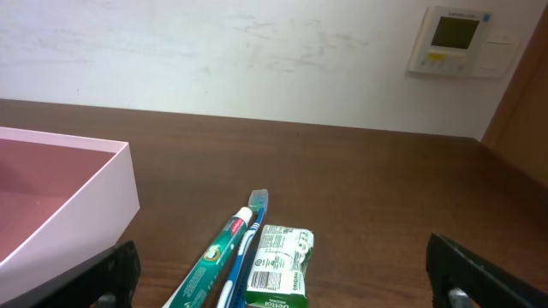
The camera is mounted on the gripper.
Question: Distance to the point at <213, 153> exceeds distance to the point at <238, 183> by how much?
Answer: 6.6 cm

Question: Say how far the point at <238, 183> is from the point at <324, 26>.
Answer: 35.1 cm

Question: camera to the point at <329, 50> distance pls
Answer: 56.2 cm

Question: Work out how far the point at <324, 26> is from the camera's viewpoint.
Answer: 53.8 cm

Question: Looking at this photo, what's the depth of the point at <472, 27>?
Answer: 54.6 cm

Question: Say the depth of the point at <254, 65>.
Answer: 56.8 cm

